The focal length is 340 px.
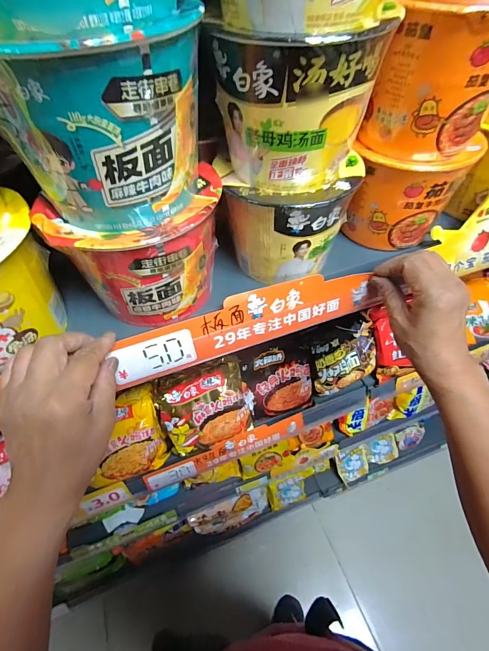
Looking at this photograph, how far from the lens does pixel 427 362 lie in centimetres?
31.8

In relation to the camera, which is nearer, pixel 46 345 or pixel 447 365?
pixel 46 345

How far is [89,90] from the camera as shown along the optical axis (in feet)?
0.553

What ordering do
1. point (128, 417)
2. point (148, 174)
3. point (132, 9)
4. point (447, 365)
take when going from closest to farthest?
point (132, 9), point (148, 174), point (447, 365), point (128, 417)

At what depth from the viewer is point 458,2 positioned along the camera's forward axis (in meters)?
0.220

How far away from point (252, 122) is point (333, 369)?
0.469 metres

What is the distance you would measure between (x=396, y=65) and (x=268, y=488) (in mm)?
1161

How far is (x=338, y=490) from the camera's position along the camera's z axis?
1251 mm

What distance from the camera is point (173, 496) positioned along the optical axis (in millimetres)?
858

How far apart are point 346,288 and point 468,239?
165mm

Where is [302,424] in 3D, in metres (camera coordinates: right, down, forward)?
(0.111, 0.191, 0.650)

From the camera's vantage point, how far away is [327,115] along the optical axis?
22.9 cm

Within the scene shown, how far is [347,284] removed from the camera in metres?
0.357

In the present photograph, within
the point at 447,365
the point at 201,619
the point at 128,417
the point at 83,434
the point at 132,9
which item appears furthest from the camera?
the point at 201,619

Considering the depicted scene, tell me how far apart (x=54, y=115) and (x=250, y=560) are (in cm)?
165.8

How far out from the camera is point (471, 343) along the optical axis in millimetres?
701

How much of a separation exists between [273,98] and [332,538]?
150.6 cm

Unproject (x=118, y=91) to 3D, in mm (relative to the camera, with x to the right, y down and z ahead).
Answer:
(-65, -120, 173)

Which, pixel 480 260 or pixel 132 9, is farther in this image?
pixel 480 260

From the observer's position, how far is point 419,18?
0.232 meters

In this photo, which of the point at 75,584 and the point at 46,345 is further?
the point at 75,584

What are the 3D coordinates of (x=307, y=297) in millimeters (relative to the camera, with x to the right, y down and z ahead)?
(65, -29, 347)

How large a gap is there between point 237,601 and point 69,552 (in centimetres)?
91.7
